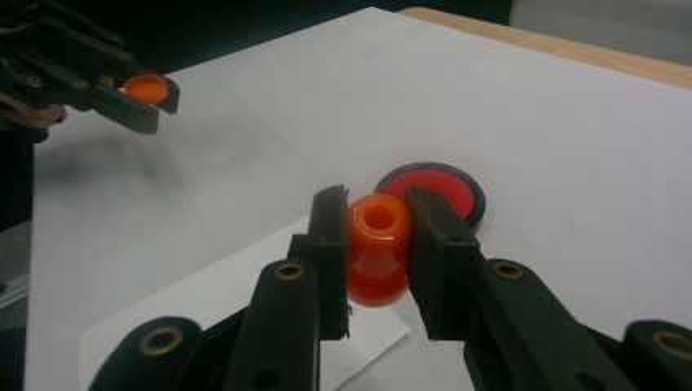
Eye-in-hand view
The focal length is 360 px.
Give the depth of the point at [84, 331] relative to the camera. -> 7.6 inches
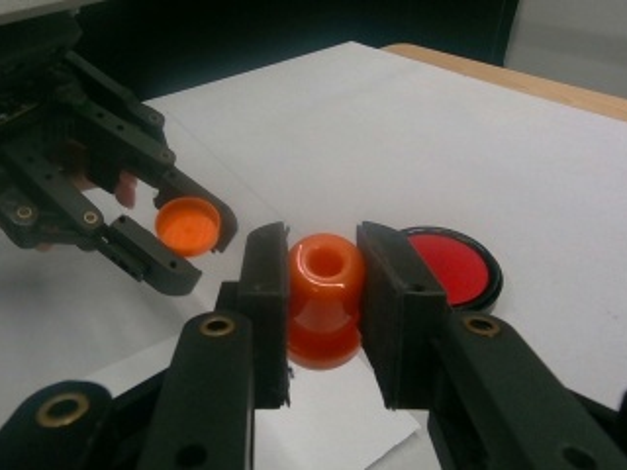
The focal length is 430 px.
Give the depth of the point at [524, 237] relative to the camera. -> 10.4 inches
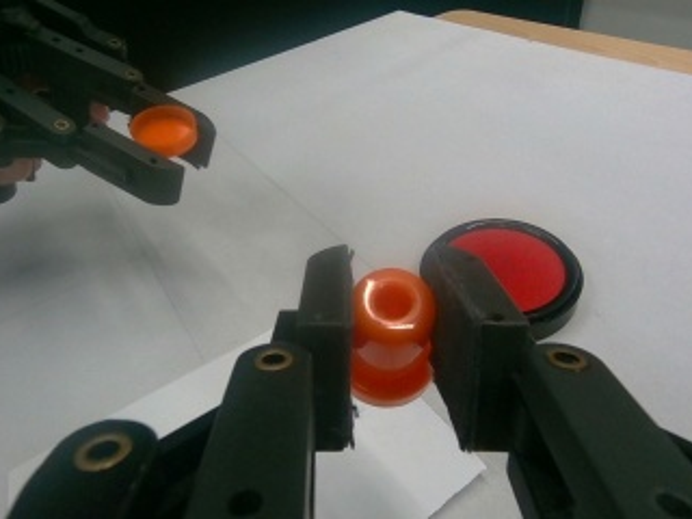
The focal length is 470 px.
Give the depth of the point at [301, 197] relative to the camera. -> 11.6 inches
